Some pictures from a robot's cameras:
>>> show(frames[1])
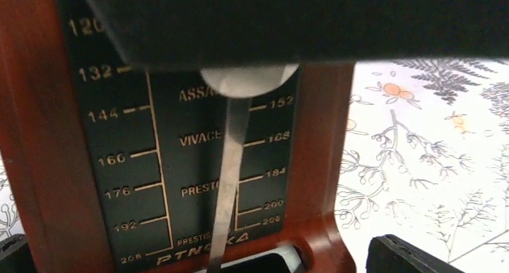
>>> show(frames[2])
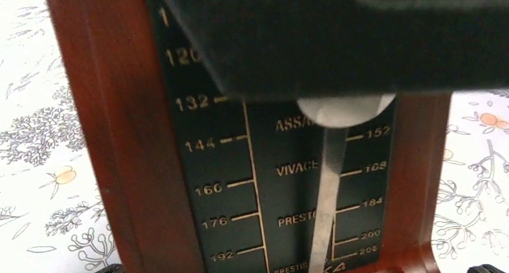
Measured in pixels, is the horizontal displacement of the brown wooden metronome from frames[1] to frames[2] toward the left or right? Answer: right
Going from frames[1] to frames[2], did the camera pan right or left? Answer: left
